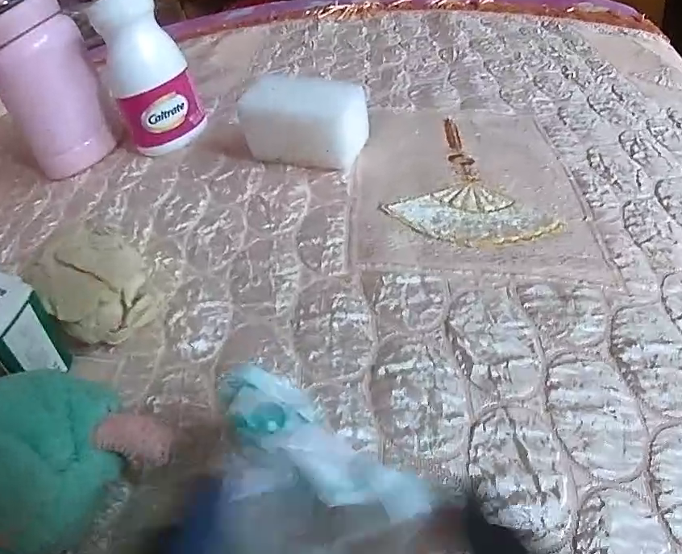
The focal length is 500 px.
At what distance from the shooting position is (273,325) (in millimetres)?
177

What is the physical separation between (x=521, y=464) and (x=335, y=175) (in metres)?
0.159

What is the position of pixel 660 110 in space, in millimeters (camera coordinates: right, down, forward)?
(199, -113, 253)

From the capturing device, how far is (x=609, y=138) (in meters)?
0.232

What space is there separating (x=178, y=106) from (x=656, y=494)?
0.297 metres

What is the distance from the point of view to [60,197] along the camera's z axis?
0.287 metres

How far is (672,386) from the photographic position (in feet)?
0.433

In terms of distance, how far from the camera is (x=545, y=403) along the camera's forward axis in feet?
0.451

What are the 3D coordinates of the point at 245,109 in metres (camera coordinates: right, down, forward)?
(-0.045, -0.082, 0.229)

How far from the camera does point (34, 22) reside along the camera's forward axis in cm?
23.4

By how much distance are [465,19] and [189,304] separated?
0.356 m

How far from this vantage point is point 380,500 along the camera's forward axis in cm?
10.5

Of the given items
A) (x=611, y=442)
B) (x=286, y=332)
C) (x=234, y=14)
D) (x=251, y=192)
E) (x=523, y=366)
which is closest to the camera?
(x=611, y=442)

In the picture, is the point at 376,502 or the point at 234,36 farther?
the point at 234,36

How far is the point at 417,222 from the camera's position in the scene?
203 mm

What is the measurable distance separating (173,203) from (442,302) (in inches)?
6.03

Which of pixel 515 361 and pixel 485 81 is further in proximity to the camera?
pixel 485 81

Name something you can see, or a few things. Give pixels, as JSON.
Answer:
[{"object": "crumpled clear plastic wrapper", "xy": [326, 531]}]
